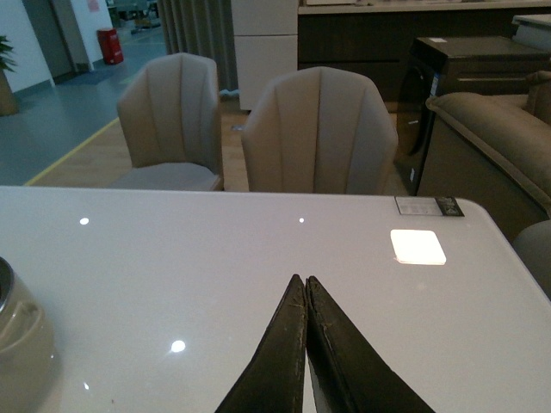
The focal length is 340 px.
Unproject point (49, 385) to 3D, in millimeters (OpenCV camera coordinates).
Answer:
(-284, 221, 427)

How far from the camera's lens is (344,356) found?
0.226ft

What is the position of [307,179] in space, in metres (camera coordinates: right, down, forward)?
(0.102, -0.100, 1.100)

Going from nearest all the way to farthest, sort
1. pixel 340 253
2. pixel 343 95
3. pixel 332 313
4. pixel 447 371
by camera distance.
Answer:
pixel 332 313 < pixel 447 371 < pixel 340 253 < pixel 343 95

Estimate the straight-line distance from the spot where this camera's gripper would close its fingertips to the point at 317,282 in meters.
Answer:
0.007

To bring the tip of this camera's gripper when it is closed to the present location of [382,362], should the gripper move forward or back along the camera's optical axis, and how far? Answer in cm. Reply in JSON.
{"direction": "back", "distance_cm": 3.2}

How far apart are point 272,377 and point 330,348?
0.015m

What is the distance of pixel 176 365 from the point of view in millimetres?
452

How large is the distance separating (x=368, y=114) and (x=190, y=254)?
2.136 feet

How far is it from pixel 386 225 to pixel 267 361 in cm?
69.1

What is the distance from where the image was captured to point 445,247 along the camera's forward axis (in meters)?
0.657

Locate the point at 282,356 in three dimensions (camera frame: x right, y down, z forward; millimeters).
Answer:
(1, 29, 68)

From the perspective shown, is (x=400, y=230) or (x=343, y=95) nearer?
(x=400, y=230)

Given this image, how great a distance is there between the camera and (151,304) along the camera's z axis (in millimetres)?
544

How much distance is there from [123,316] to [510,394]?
0.539 metres

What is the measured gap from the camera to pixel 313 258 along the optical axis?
636mm

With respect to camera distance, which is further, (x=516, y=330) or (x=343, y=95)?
(x=343, y=95)

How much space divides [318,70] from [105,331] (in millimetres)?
863

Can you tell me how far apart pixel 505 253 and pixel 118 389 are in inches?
26.90

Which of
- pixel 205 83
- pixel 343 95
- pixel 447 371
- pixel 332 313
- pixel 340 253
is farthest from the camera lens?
pixel 205 83

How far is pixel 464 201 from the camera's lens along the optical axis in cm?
79.1

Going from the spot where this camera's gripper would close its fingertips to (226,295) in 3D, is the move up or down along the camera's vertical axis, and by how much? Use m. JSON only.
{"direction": "down", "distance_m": 0.116}

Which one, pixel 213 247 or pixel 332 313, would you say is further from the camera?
pixel 213 247

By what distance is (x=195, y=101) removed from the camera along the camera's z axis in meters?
1.317

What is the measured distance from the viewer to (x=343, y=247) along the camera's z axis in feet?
2.168

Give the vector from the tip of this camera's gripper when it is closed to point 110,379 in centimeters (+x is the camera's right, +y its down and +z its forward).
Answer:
(-22.0, 19.4, 33.6)

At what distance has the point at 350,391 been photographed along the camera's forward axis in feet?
0.201
